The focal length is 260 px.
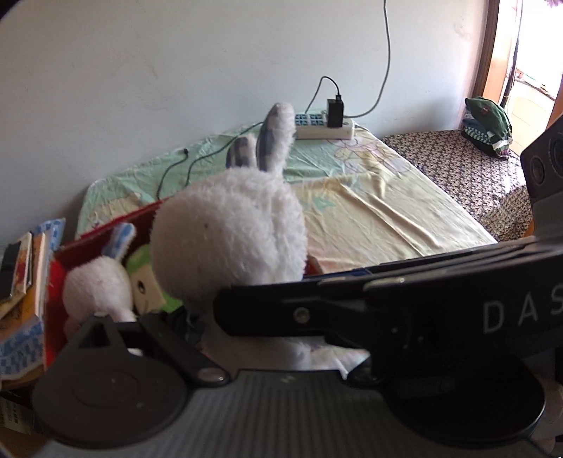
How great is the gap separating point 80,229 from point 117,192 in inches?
4.98

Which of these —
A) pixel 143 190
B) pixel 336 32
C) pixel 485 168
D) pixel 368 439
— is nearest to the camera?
pixel 368 439

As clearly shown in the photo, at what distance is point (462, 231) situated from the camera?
40.9cm

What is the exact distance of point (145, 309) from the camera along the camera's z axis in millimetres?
213

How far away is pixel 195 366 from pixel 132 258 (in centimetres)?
21.9

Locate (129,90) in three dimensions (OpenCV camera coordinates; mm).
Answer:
(-373, -333, 454)

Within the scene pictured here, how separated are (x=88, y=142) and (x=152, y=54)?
26.4 centimetres

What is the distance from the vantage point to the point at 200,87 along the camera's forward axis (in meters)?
0.54

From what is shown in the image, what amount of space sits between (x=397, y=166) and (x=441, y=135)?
626 mm

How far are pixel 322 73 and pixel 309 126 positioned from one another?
21.9cm

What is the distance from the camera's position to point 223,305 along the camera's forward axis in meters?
0.09

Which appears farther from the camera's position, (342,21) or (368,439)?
(342,21)

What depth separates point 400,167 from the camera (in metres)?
0.54

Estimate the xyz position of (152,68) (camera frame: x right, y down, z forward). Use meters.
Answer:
(-0.315, -0.378, 0.448)

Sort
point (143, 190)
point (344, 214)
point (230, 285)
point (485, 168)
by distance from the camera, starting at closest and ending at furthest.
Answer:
point (230, 285)
point (344, 214)
point (143, 190)
point (485, 168)

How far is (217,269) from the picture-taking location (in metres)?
0.09

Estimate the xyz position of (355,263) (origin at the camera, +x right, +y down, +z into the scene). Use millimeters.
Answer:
(94, 42, 373)

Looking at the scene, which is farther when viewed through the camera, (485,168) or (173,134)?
(485,168)

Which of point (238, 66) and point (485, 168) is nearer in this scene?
point (238, 66)

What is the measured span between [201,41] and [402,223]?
0.58 m

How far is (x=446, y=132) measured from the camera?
0.96 meters

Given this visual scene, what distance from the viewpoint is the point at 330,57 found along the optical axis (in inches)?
24.63

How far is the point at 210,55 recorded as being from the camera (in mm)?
495
